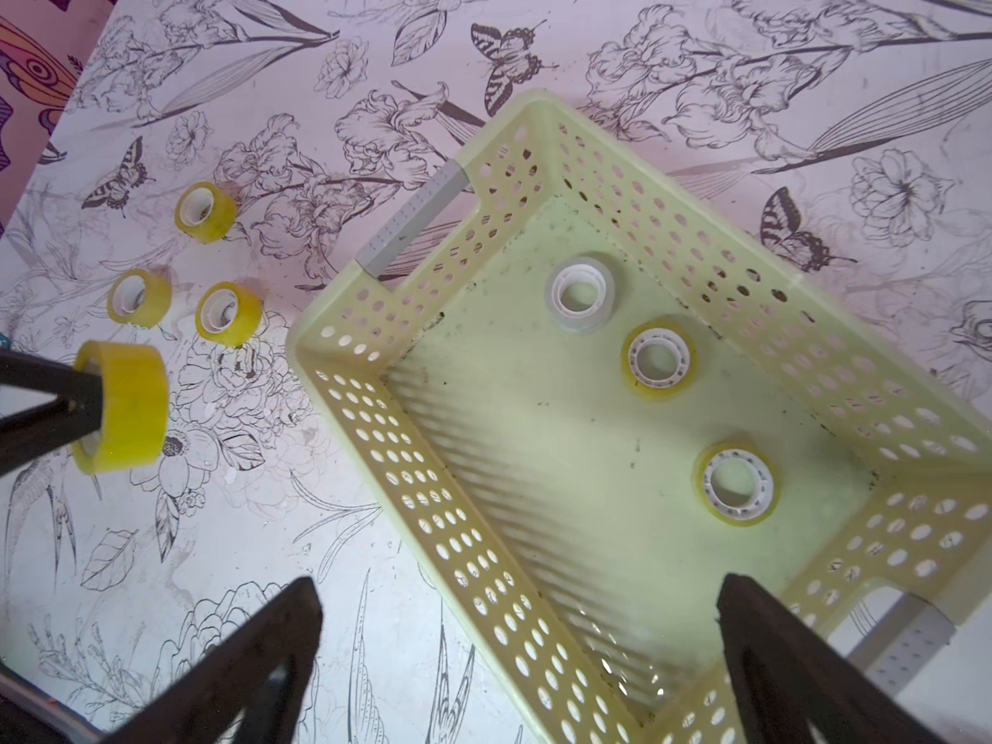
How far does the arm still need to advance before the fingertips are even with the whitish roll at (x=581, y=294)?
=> 21.8 cm
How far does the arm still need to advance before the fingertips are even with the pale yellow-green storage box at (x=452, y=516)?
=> 12.1 cm
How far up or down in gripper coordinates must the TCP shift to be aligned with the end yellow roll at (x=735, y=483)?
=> 8.1 cm down
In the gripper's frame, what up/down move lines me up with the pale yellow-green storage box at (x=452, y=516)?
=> 9.6 cm down
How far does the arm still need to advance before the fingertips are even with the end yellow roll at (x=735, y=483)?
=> 13.2 cm
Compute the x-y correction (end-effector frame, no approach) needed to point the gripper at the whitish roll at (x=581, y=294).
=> 3.9 cm to the right / 0.0 cm up
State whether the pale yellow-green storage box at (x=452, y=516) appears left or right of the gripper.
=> left
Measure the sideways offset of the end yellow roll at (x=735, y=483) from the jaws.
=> 12.6 cm to the right
